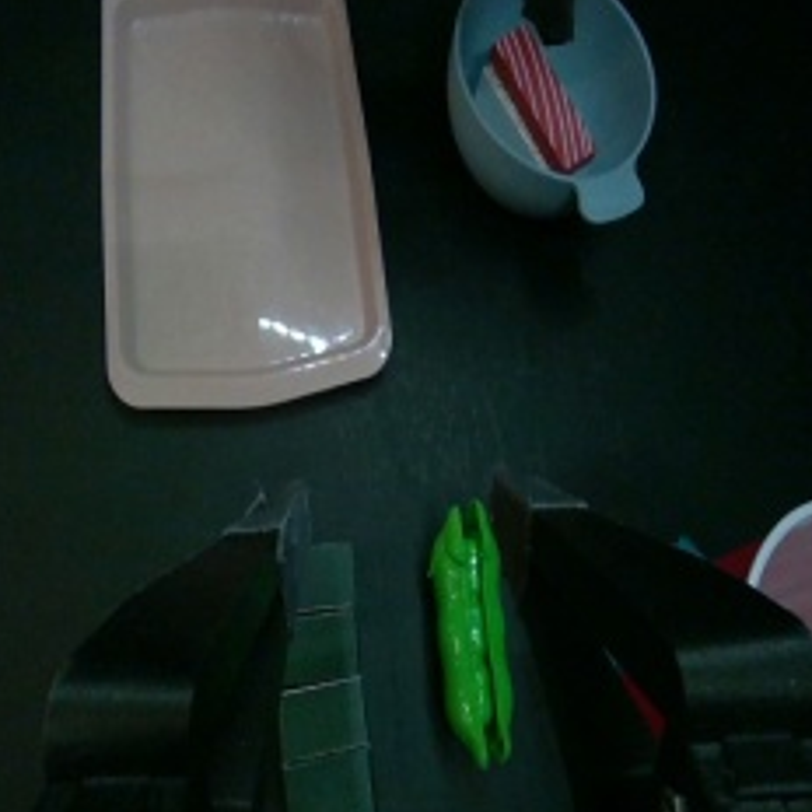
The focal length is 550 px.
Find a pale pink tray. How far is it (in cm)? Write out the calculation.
Pixel: (246, 267)
Opposite edges: (107, 201), (373, 194)
Apparent span = √((373 - 107)² + (201 - 194)²) = 266 px
True span ≈ 13.4 cm
Distance = focal length × true span / apparent span = 550 × 13.4 / 266 = 27.7 cm
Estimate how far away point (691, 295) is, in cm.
32.2
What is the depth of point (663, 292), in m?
0.32
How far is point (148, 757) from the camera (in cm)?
6.9
